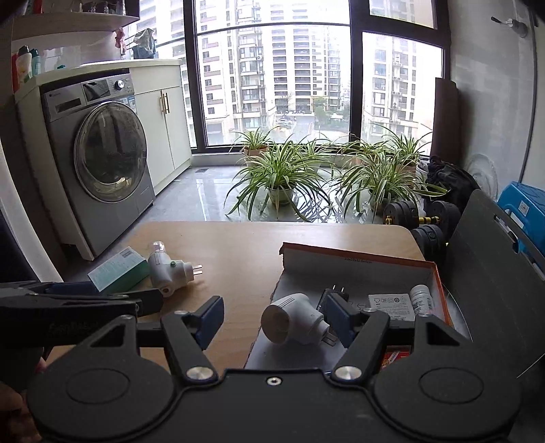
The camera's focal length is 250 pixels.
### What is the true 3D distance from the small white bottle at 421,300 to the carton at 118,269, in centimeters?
45.3

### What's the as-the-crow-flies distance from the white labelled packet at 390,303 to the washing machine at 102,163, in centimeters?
120.6

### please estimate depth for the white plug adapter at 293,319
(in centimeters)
25.7

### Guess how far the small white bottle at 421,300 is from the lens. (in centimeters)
28.0

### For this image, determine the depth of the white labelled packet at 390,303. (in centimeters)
28.8

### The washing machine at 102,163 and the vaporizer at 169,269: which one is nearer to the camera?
vaporizer

